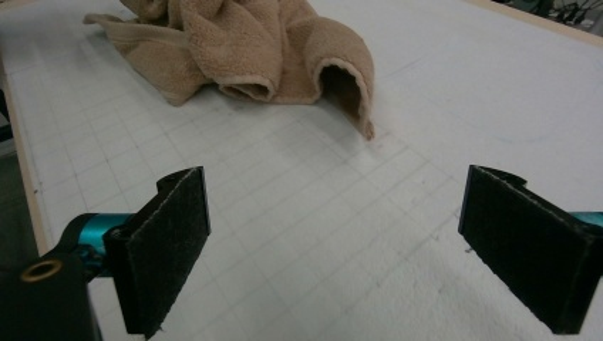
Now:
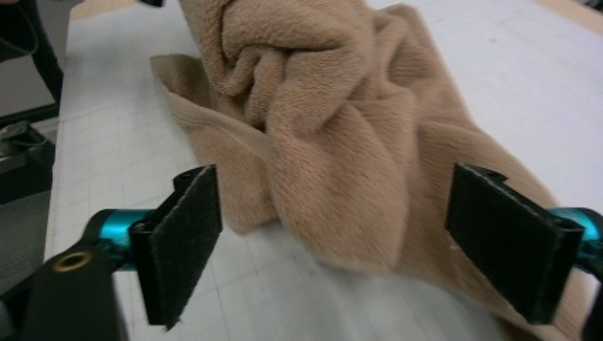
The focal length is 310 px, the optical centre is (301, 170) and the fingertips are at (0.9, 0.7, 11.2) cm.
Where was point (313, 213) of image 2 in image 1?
[219, 56]
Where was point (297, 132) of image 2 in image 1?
[201, 14]
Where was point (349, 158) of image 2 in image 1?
[236, 27]
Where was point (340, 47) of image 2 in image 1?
out of view
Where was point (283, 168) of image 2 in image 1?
[195, 32]
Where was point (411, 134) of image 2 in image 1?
[277, 20]
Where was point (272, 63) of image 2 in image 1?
out of view
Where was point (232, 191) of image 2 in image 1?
[166, 69]
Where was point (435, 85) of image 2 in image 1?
[293, 0]
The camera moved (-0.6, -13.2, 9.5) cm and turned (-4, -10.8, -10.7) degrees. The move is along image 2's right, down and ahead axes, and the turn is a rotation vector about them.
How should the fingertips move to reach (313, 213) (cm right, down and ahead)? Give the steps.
In image 1: (219, 56)
Lens distortion: small
Corrected for the turn = (219, 56) rotated by (4, 10.8, 10.7) degrees = (302, 26)
Shift in y = 26 - 213 = -187 px
Pixels from centre = 26 - 170 = -144 px
Depth = (focal length * move down - pixels from centre * move ahead) / shift = (310 * (-13.2) - (-144) * 9.5) / (-187) = (-4092 - (-1368)) / (-187) = -2724 / (-187) = 14.6 cm
Right of the camera = (x - centre x) * depth / focal length = (313 - 301) * 14.6 / 310 = 0.6 cm
Down from the camera = (y - centre y) * depth / focal length = (213 - 170) * 14.6 / 310 = 2.0 cm
Offset = (right, down, depth) - fingertips = (0.6, 2.0, 14.6) - (0.9, 0.7, 11.2) = (-0.3, 1.3, 3.4) cm
Between the fingers? no
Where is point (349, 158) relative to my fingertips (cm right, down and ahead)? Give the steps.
In image 1: (236, 27)
Lens distortion: small
Corrected for the turn = (236, 27) rotated by (4, 10.8, 10.7) degrees = (324, -2)
Shift in y = -2 - 158 = -160 px
Pixels from centre = -2 - 170 = -172 px
Depth = (focal length * move down - pixels from centre * move ahead) / shift = (310 * (-13.2) - (-172) * 9.5) / (-160) = (-4092 - (-1634)) / (-160) = -2458 / (-160) = 15.4 cm
Right of the camera = (x - centre x) * depth / focal length = (349 - 301) * 15.4 / 310 = 2.4 cm
Down from the camera = (y - centre y) * depth / focal length = (158 - 170) * 15.4 / 310 = -0.6 cm
Offset = (right, down, depth) - fingertips = (2.4, -0.6, 15.4) - (0.9, 0.7, 11.2) = (1.5, -1.3, 4.2) cm
Between the fingers? no
